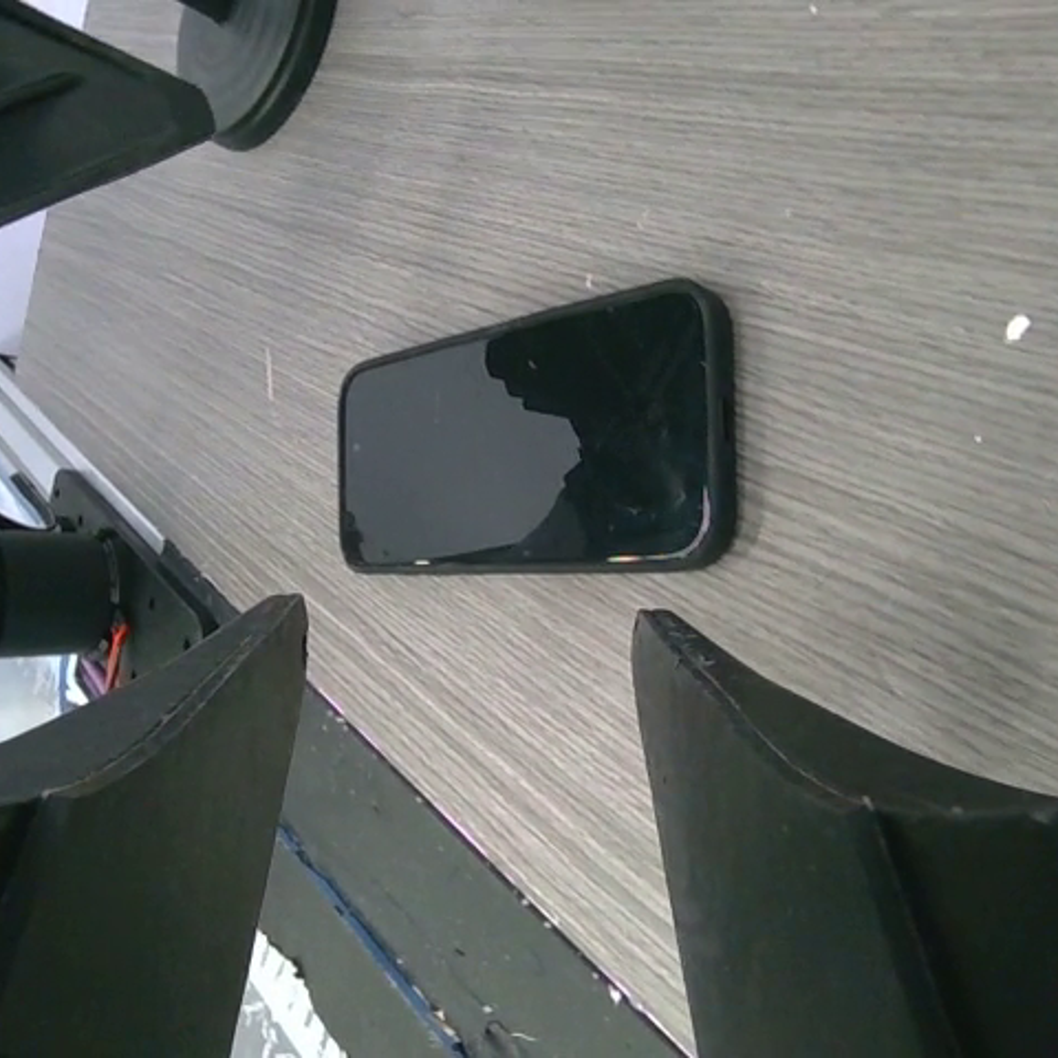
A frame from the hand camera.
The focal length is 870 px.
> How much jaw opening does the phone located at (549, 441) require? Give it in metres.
roughly 0.074 metres
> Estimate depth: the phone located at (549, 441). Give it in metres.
Around 0.246 metres.
